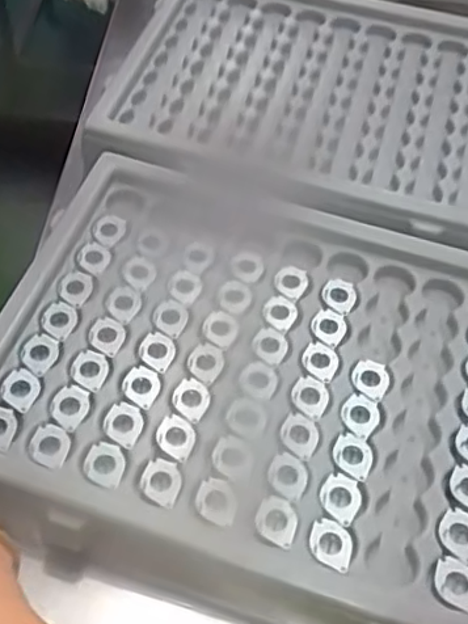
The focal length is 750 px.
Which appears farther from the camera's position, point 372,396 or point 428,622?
point 372,396

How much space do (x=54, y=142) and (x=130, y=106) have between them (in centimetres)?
26.5

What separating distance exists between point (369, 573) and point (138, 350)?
0.20 meters

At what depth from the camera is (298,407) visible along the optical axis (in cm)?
49.1

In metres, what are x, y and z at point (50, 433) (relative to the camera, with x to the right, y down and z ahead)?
(-0.115, 0.076, 0.464)

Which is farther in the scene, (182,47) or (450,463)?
(182,47)

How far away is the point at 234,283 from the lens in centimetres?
54.6

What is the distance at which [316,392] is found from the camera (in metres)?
0.50

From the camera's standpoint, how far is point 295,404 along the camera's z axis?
19.35 inches

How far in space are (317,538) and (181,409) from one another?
116 millimetres

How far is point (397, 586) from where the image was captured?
424mm

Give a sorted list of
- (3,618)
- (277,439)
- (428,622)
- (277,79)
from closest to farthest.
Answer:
(3,618)
(428,622)
(277,439)
(277,79)

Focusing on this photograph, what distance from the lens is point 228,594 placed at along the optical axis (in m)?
0.45

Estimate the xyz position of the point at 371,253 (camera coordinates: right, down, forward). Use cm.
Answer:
(10.4, -4.4, 57.5)

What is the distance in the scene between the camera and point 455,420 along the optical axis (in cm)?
49.7

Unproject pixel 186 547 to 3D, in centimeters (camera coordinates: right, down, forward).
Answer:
(-2.7, 13.4, 42.2)

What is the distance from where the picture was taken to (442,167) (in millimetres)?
647

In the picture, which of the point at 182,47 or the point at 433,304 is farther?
the point at 182,47

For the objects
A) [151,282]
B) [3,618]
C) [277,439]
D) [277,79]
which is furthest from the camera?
[277,79]

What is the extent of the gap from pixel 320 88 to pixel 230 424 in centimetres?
37.5

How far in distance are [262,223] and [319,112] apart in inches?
6.53

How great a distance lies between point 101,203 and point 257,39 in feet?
0.88

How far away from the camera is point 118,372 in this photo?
19.47 inches
